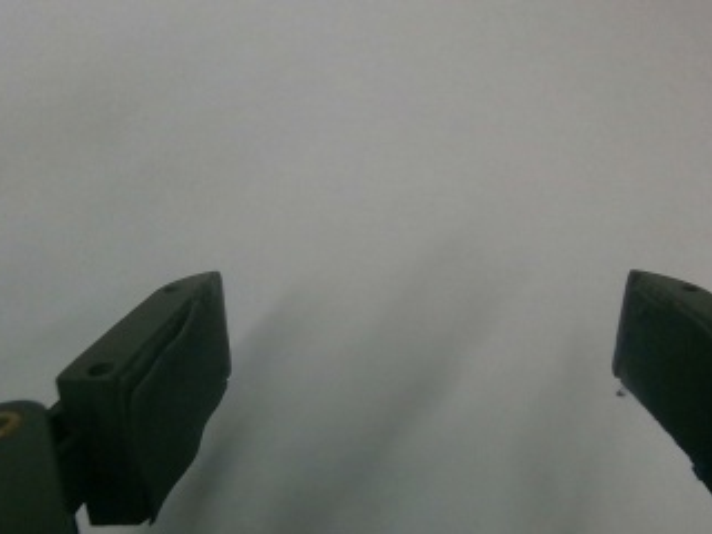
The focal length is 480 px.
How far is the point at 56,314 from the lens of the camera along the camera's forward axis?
0.122m

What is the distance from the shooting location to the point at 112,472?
66 mm

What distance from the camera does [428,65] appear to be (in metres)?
0.165

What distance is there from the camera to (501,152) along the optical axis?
15.8 centimetres

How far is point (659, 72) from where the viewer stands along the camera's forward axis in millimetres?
181

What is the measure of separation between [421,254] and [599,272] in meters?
0.057

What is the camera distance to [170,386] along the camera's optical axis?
0.241 ft

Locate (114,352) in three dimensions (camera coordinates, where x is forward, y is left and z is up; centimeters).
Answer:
(6.8, 3.3, -1.2)

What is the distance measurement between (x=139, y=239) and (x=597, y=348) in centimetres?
13.3

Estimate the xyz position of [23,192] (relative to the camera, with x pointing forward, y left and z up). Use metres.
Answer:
(0.131, 0.089, 0.020)

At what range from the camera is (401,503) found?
118 millimetres

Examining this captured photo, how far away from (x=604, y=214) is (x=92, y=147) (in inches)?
6.21

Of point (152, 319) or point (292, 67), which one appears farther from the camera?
point (292, 67)

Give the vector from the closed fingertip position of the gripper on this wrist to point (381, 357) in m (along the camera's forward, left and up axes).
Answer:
(0.017, 0.006, -0.017)

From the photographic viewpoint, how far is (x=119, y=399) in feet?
0.206

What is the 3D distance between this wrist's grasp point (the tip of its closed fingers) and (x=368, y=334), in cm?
2.4

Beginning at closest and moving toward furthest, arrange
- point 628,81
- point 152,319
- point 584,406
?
1. point 152,319
2. point 584,406
3. point 628,81

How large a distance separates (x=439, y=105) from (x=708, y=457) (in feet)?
0.407

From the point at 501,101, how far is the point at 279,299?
0.102 metres

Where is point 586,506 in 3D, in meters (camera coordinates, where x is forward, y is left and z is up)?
(0.124, -0.061, -0.063)

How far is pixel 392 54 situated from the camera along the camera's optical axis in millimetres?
164

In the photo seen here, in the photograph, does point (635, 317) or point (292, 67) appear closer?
point (635, 317)

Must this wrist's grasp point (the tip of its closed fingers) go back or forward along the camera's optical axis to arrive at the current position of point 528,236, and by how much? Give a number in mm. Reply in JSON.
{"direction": "forward", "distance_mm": 35}

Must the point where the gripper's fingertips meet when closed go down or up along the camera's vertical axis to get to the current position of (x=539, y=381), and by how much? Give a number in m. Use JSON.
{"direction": "down", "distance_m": 0.025}

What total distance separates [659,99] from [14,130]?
214 millimetres

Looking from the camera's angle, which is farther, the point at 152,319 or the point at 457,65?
the point at 457,65

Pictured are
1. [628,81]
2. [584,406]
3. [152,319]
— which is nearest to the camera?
[152,319]
